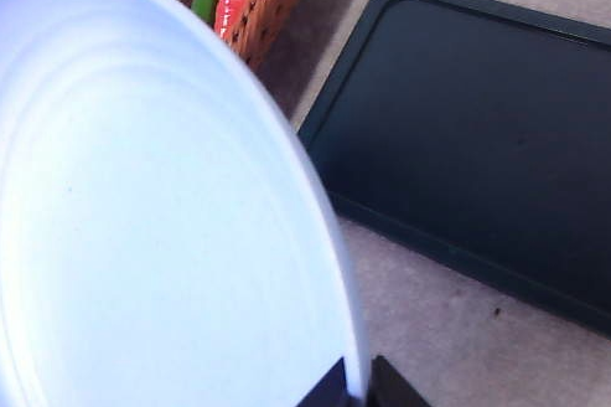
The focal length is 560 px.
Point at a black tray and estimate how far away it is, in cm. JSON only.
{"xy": [560, 159], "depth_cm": 31.6}
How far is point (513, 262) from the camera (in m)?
0.309
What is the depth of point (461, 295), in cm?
31.6
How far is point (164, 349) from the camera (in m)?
0.164
